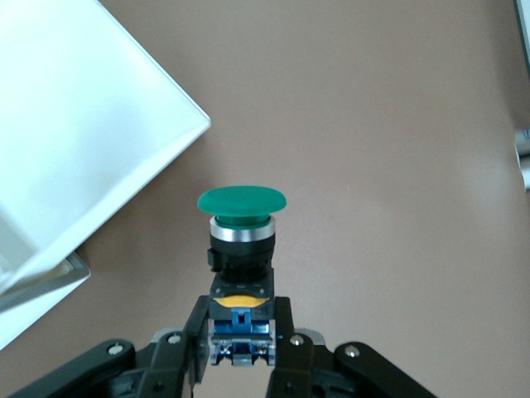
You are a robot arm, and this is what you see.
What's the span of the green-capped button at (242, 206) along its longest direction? ~38 mm.
